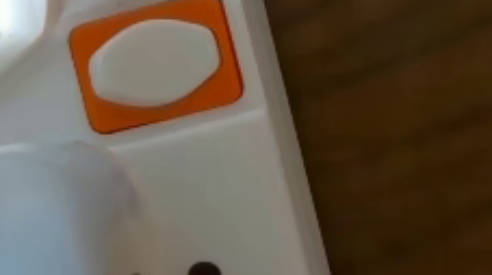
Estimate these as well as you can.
The true width of the orange switch at (152, 53) is 0.6 in.
Seen from the camera, the orange switch at (152, 53) lies at a depth of 3.8 in.
The estimate for the length of the orange switch at (152, 53) is 0.9 in.
